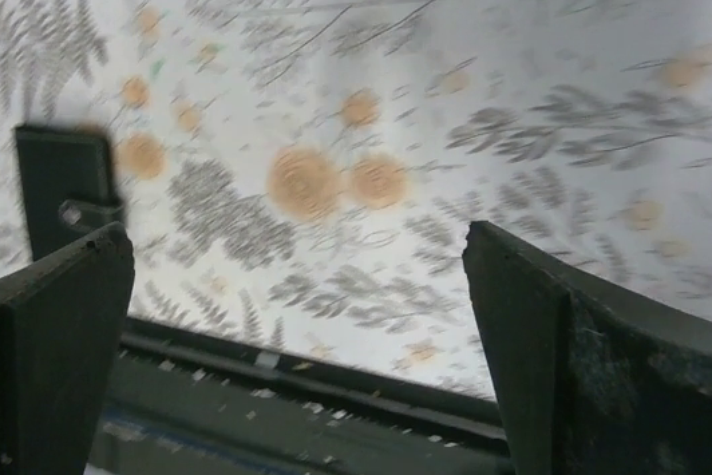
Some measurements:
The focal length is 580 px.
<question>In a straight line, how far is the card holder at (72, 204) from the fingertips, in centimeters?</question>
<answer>25.9 cm</answer>
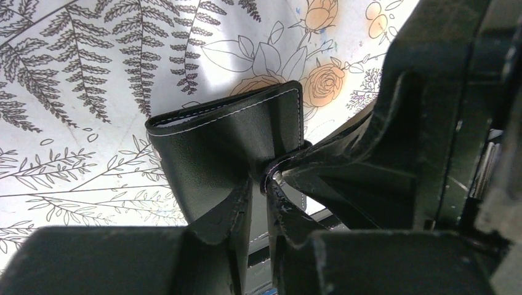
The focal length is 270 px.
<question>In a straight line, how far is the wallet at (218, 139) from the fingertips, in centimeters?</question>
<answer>3.9 cm</answer>
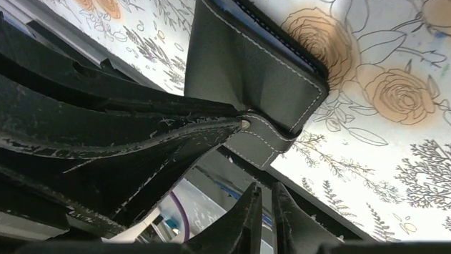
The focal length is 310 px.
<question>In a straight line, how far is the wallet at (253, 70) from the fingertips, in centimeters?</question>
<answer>5.6 cm</answer>
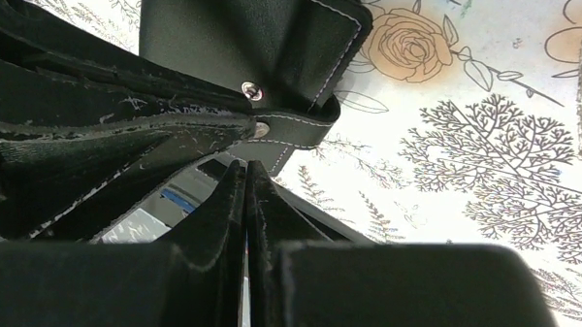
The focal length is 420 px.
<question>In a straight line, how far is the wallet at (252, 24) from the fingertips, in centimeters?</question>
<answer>5.0 cm</answer>
